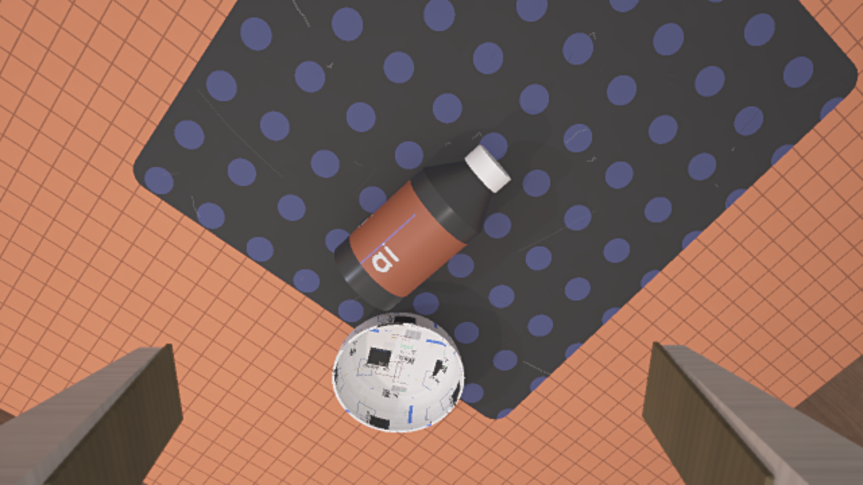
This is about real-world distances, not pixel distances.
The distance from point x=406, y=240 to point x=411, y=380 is 148 mm.
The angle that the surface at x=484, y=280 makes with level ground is 0°.
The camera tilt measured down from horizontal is 68°.
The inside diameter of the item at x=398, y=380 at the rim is 93 mm.
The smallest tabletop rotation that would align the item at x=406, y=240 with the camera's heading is 50°.
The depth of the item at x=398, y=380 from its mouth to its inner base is 32 mm.
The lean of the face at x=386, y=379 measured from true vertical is 90°.
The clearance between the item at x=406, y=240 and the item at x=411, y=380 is 9 mm.
